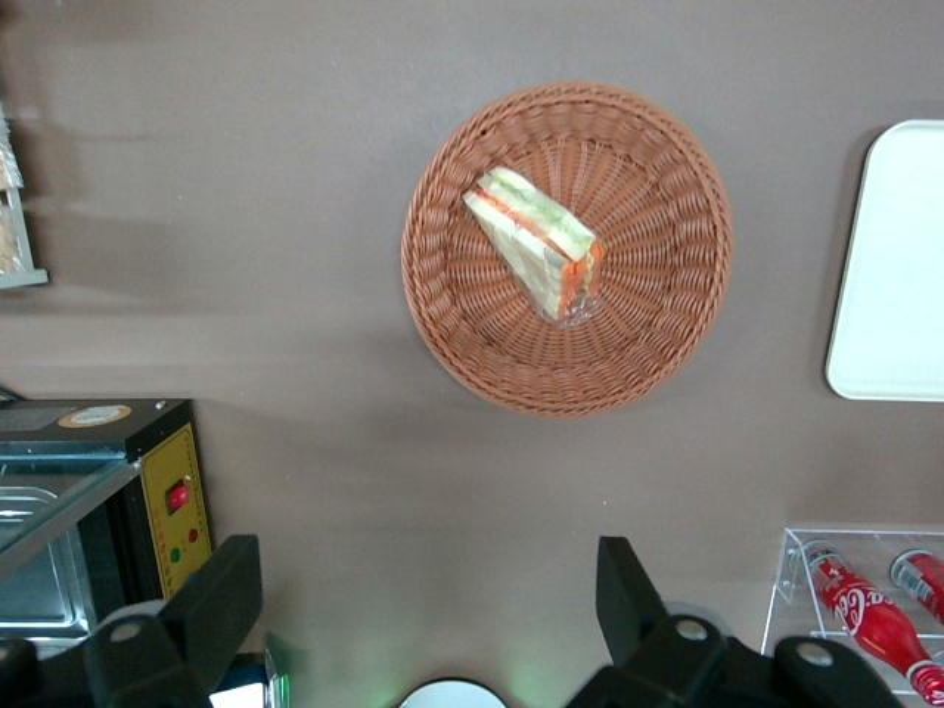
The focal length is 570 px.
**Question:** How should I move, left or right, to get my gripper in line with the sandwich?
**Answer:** Right

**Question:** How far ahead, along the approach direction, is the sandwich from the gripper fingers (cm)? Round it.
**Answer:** ~31 cm

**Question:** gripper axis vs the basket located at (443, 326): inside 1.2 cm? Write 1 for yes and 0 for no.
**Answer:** 0

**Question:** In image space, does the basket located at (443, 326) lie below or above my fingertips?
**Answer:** Above

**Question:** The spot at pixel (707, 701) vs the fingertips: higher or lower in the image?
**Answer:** Lower

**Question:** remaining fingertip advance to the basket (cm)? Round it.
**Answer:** ~38 cm

